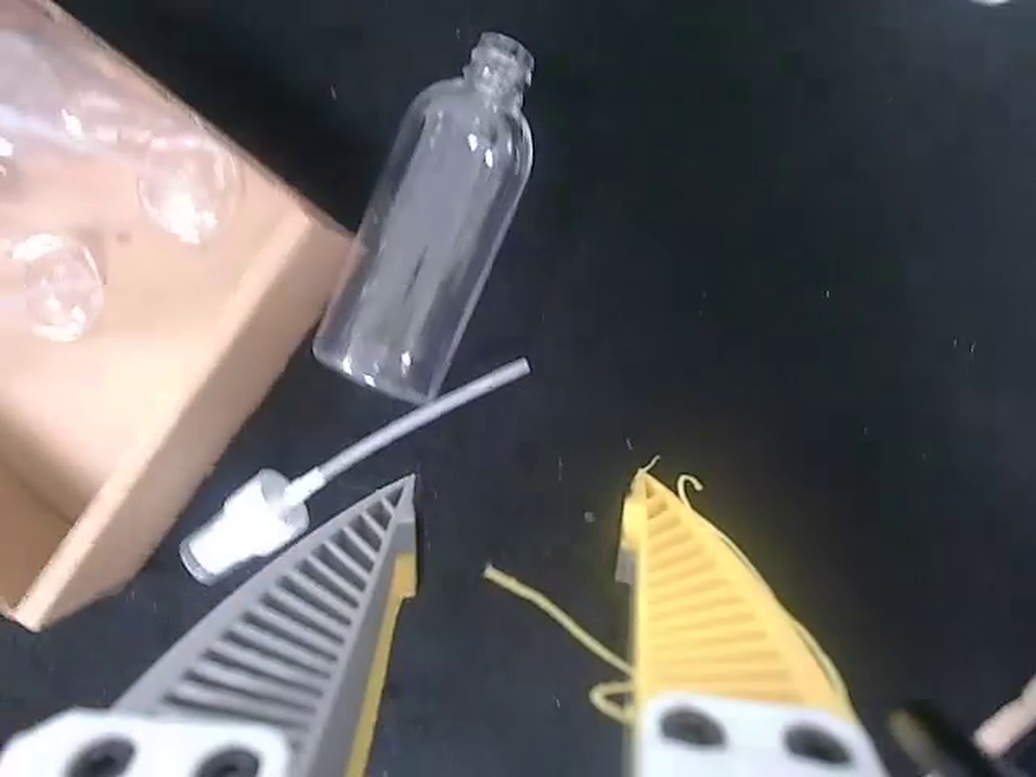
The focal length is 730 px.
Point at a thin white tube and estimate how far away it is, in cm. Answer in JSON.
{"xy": [303, 486], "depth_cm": 27.4}
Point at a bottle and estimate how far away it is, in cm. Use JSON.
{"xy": [437, 219], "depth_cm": 23.0}
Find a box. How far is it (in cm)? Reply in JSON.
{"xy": [117, 420], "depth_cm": 28.6}
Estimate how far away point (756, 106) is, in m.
0.246
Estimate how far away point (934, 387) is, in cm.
24.1
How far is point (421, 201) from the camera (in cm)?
23.3
